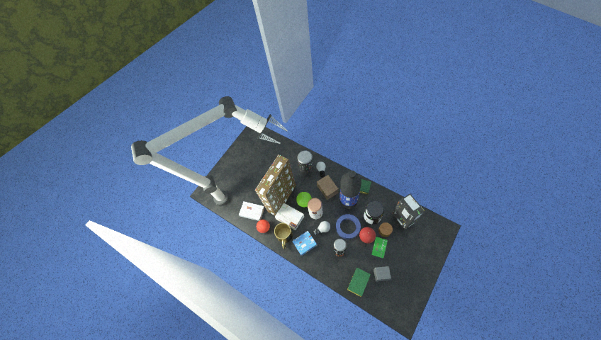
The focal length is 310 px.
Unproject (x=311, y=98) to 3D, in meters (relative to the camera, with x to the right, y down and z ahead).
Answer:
(0.102, -0.665, 2.868)

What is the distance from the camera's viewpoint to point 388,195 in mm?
1519

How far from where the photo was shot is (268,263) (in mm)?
2252

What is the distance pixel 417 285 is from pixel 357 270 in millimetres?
260

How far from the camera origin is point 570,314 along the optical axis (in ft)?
6.370

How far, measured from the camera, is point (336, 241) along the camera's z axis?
131.2 cm

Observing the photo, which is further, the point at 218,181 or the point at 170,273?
the point at 218,181

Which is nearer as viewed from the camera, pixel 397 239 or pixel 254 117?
pixel 254 117

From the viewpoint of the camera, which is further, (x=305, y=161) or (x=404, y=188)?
(x=404, y=188)

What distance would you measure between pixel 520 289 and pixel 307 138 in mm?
1851

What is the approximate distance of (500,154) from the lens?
245.3 cm

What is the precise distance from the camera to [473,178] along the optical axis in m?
2.385

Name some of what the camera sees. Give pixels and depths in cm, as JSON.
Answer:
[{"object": "can", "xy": [339, 247], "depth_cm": 130.0}, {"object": "box", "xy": [289, 216], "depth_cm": 147.7}]

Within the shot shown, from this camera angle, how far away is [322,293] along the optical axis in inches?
83.78

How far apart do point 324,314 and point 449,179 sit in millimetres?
1375

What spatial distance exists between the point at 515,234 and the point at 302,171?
166.4 cm

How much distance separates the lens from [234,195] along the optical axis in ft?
5.240

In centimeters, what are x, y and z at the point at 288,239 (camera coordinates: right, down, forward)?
(-5.4, 31.9, 143.0)
